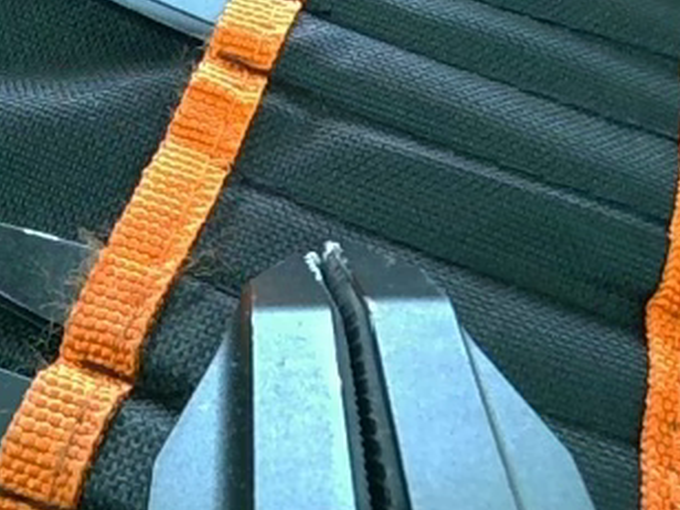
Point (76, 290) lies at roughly 99 mm from the camera.
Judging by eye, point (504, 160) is 118 mm from the camera.
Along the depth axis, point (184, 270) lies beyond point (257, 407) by 36 mm.
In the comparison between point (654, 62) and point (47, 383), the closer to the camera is point (47, 383).
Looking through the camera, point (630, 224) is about 116 mm away.
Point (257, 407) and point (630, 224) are 67 mm apart.
